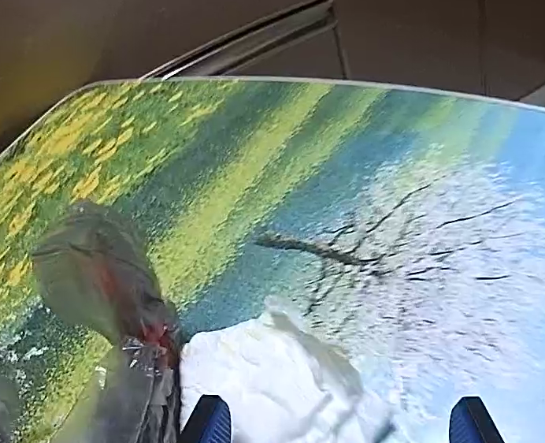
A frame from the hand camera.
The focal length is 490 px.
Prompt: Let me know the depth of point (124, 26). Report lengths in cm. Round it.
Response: 44

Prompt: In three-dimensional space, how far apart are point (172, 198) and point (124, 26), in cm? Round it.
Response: 29

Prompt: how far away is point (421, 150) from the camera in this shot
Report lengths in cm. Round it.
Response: 22

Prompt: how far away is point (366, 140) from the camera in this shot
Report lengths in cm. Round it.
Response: 23

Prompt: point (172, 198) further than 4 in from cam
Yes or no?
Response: Yes.

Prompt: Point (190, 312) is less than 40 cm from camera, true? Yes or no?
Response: Yes.

